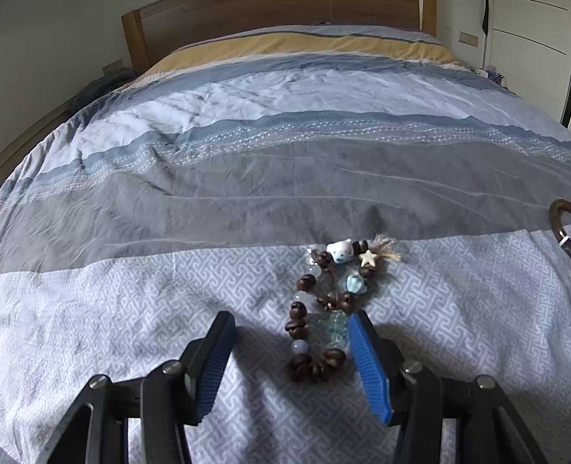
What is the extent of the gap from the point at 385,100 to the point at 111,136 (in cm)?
51.6

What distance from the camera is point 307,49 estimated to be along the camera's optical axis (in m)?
0.87

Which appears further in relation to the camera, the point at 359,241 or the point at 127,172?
the point at 127,172

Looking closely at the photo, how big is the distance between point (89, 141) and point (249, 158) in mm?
455

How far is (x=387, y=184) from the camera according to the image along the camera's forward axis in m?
0.19

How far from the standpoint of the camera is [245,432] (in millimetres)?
87

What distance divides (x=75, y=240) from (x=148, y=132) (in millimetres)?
231

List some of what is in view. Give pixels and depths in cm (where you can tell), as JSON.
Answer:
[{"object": "wooden headboard", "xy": [275, 6]}, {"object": "striped bedspread", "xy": [296, 165], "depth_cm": 22.7}]

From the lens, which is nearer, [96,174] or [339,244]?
[339,244]

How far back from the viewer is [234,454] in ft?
0.26

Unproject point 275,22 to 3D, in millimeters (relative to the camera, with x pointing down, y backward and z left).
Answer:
(-1148, -1096, 63)

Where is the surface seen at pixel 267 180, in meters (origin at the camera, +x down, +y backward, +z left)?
(-0.042, -0.214, 0.015)

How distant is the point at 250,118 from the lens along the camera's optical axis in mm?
344

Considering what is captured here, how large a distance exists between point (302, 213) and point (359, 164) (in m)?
0.09

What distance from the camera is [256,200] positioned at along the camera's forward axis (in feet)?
0.64

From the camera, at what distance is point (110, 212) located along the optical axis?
21.7cm

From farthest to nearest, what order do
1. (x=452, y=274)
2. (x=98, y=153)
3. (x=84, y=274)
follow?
(x=98, y=153) > (x=84, y=274) > (x=452, y=274)

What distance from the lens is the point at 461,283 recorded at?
0.13m
